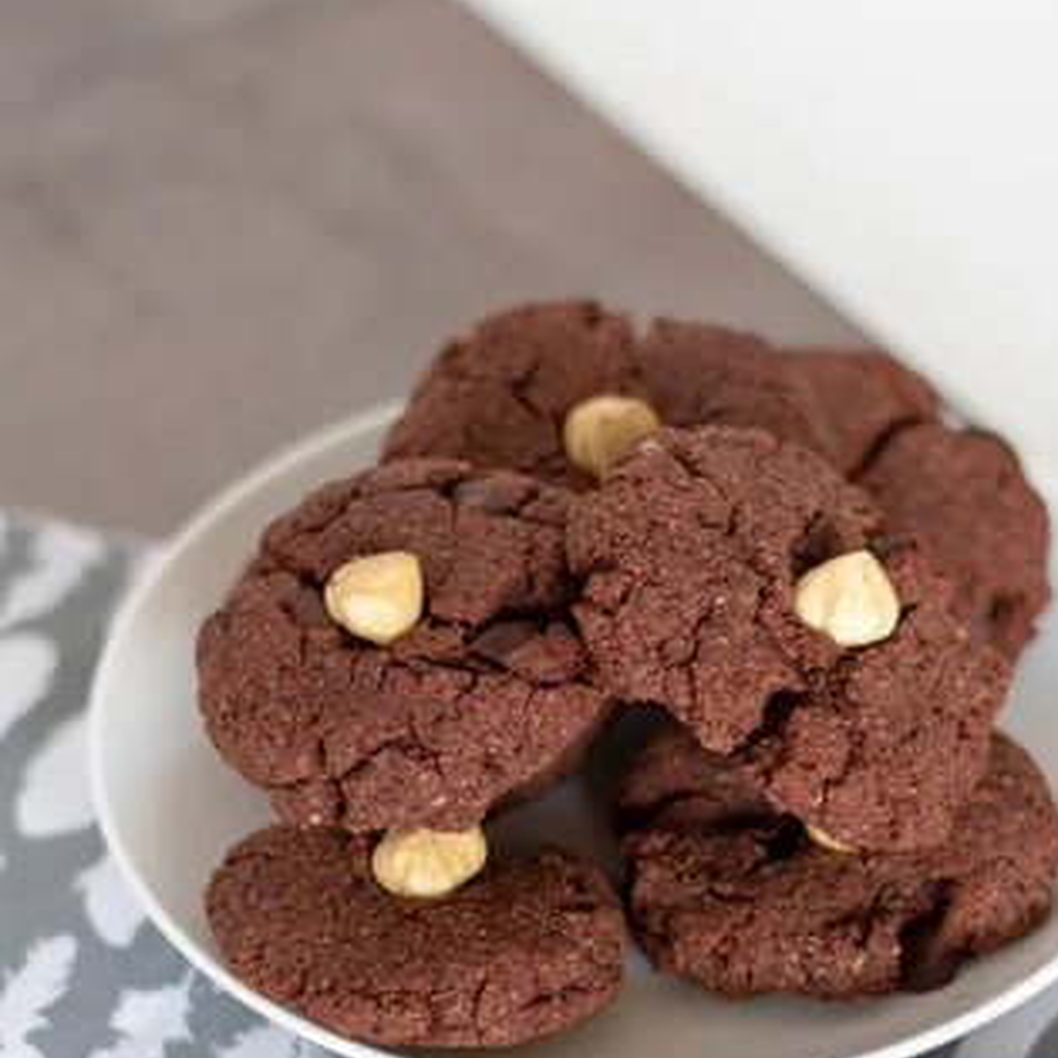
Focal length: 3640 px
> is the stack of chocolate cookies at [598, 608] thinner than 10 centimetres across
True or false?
False
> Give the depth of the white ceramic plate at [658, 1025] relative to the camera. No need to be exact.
Around 60 centimetres.
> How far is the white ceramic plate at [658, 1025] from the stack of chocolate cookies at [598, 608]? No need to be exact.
Estimated: 8 centimetres.
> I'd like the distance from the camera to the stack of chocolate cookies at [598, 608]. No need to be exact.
Maybe 56 centimetres.
